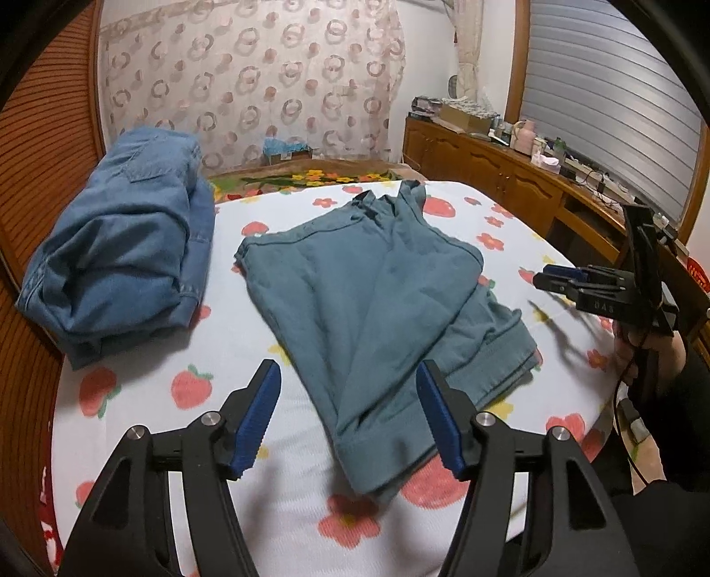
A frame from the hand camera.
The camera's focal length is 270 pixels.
| camera distance the spot at (271, 134) minus the spot at (217, 397) | 1.501 m. |
| the spot at (271, 134) ↔ the spot at (585, 317) distance | 2.041 m. |
| the spot at (585, 317) range from camera | 0.244 m. |
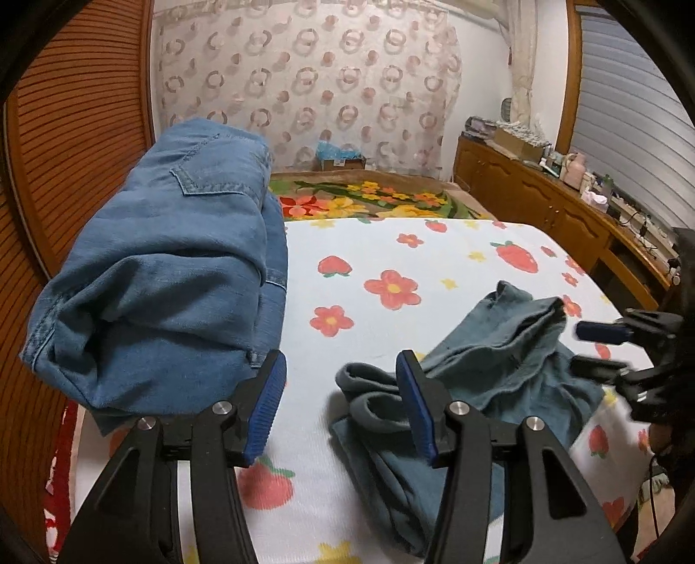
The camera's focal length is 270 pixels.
| camera distance the spot at (473, 210) minus the spot at (268, 378) | 1.052 m. |
| the spot at (504, 184) ↔ the spot at (208, 204) distance | 1.847 m. |
| the spot at (437, 347) range from camera | 0.204 m. |
